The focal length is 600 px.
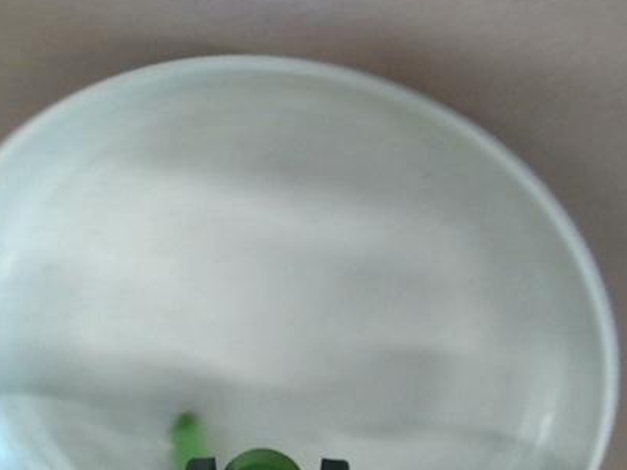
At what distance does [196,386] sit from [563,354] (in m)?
0.113

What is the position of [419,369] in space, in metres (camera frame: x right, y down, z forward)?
(0.033, 0.042, 0.184)

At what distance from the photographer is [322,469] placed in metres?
0.149

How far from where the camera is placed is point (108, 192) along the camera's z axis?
0.561ft

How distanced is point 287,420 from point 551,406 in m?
0.082

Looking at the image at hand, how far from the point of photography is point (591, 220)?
6.67 inches

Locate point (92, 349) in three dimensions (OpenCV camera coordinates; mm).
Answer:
(-71, 37, 191)

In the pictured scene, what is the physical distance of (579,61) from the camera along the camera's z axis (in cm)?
15.7

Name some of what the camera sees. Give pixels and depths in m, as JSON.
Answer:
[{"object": "beige plate", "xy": [556, 307], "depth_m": 0.163}]

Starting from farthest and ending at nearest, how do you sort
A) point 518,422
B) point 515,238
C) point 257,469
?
point 518,422 → point 515,238 → point 257,469

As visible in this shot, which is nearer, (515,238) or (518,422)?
(515,238)

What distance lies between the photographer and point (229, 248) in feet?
0.578

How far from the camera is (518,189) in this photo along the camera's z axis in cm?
14.5

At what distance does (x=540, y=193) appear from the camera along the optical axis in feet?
0.464

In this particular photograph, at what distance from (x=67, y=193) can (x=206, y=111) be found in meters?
0.047

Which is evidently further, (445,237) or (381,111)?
(445,237)

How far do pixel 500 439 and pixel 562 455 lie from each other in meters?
0.020

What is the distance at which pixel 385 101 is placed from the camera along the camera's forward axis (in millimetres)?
144
